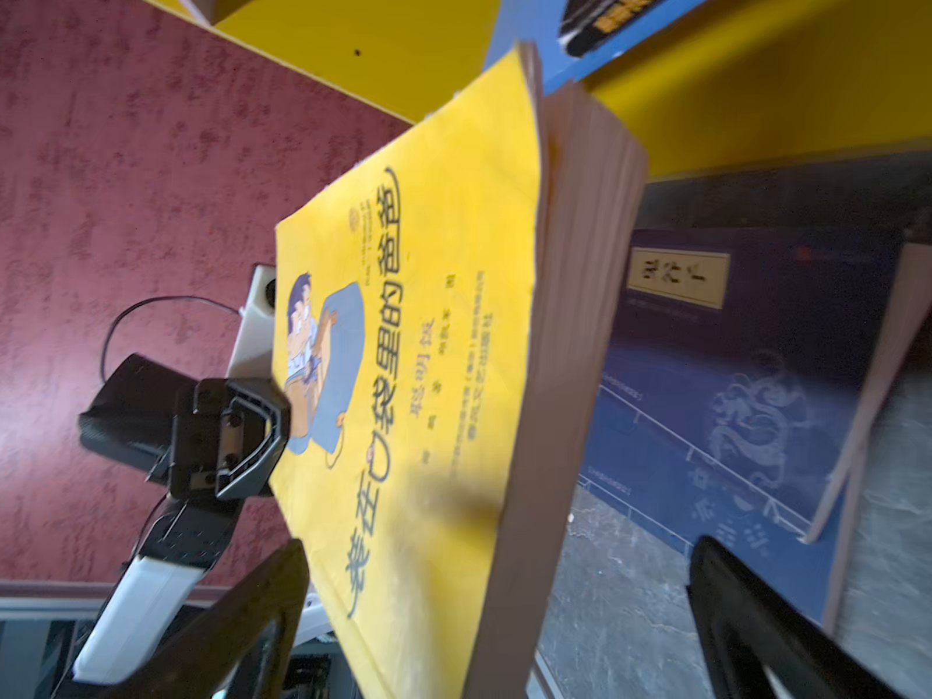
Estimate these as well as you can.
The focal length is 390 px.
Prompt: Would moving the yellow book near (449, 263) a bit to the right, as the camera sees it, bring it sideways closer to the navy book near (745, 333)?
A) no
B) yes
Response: B

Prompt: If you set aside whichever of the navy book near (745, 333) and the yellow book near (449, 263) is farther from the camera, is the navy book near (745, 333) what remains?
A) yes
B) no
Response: B

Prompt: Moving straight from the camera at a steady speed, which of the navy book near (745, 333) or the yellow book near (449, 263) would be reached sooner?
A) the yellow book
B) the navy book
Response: A

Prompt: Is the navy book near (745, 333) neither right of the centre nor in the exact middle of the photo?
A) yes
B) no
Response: B

